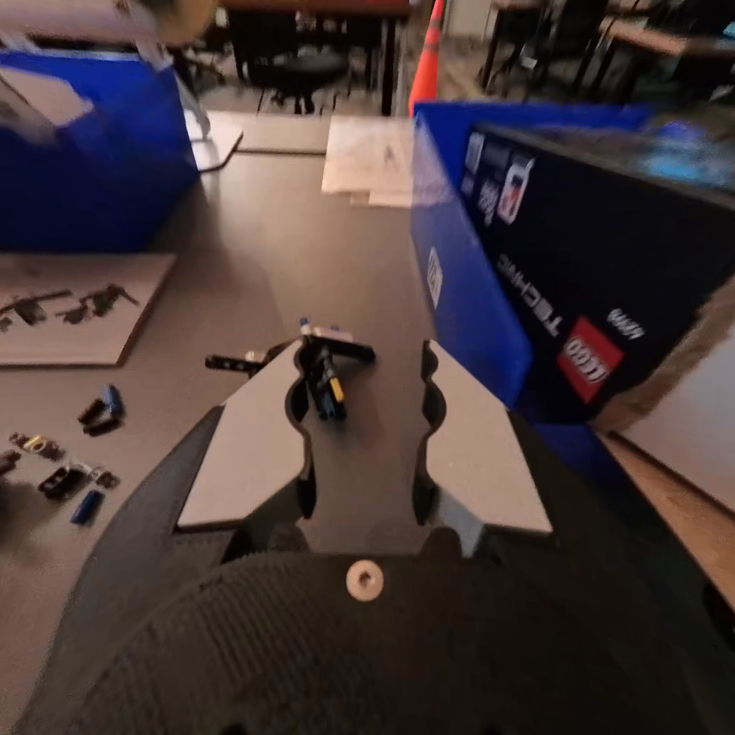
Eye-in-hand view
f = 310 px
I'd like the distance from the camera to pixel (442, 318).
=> ~215 mm
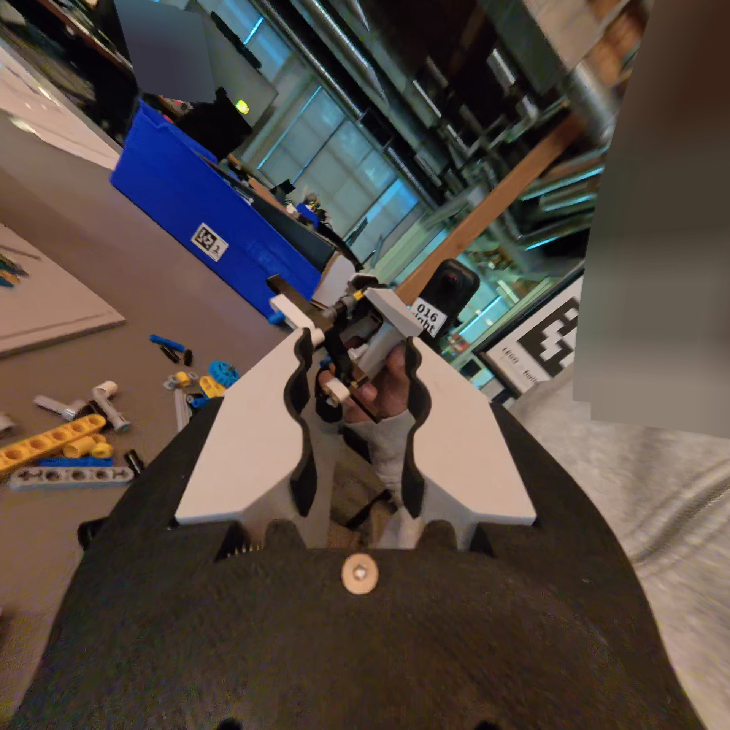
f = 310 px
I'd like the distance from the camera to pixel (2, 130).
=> ~286 mm
